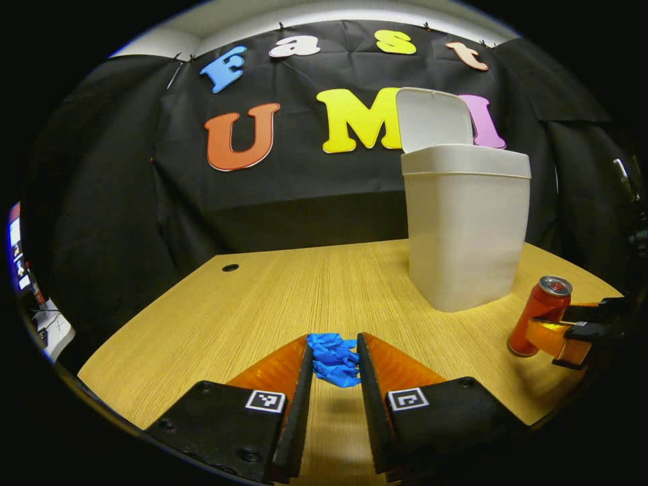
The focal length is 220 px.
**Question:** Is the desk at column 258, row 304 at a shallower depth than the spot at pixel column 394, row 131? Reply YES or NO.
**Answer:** YES

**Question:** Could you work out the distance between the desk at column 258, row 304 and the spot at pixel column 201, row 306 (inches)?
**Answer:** 5.4 in

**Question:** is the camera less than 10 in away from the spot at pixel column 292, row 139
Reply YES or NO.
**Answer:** NO

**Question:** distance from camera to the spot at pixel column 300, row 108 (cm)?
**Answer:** 64.2 cm

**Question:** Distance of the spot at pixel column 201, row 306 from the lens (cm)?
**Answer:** 39.2 cm

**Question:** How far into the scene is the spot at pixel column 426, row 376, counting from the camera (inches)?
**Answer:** 3.0 in

